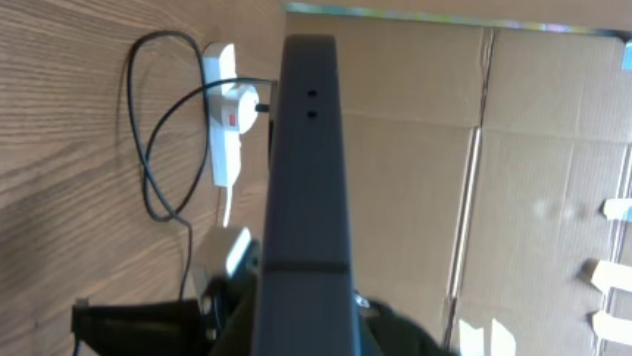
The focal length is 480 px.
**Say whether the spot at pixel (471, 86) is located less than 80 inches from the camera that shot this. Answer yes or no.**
Yes.

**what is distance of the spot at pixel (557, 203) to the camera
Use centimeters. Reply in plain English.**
The spot at pixel (557, 203) has a depth from the camera of 108 centimeters.

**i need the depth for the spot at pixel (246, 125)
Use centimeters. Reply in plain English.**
Relative to the camera, the spot at pixel (246, 125) sits at a depth of 63 centimeters.

